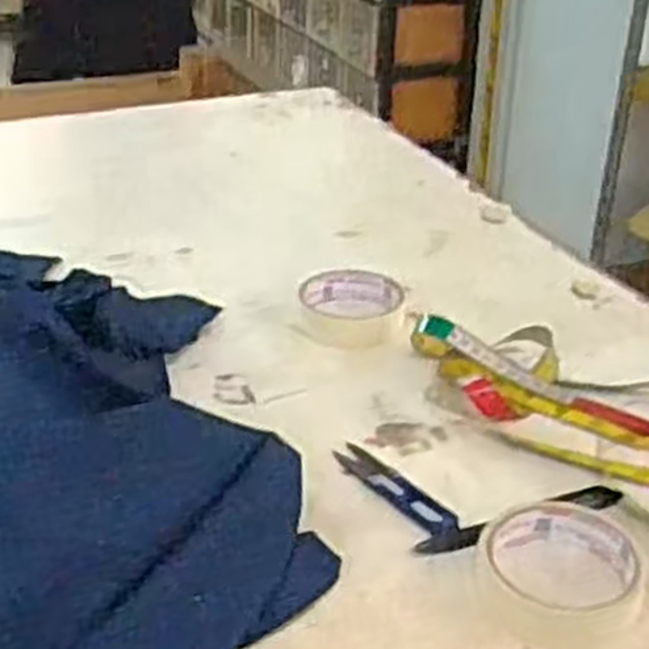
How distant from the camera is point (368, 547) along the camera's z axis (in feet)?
1.932

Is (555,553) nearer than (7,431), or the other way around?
(7,431)

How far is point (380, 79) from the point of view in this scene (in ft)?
8.133

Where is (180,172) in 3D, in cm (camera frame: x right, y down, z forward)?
(-15.1, -16.0, 110.8)

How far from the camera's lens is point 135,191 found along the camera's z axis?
1.050 m

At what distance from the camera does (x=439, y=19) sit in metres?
2.534

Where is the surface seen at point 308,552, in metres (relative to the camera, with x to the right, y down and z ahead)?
(-0.009, 0.122, 0.563)

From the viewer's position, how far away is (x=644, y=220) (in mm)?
2057

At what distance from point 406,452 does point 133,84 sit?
1.069 m

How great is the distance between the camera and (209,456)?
549 mm

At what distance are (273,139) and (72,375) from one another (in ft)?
2.208

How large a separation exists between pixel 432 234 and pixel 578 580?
0.452m

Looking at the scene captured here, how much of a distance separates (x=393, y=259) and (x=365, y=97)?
5.435ft

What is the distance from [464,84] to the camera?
100.02 inches

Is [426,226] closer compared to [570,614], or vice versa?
[570,614]

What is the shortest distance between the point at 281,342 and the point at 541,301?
216 mm

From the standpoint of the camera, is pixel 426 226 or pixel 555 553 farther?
pixel 426 226

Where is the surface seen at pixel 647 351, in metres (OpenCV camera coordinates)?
(0.260, 0.022, 0.829)

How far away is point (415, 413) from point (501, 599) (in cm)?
18.4

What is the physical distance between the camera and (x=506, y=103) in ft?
7.838

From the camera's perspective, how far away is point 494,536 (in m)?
0.580

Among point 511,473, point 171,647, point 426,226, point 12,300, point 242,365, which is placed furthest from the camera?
point 426,226

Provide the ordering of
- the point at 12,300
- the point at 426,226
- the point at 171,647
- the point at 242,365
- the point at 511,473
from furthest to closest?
1. the point at 426,226
2. the point at 242,365
3. the point at 511,473
4. the point at 12,300
5. the point at 171,647
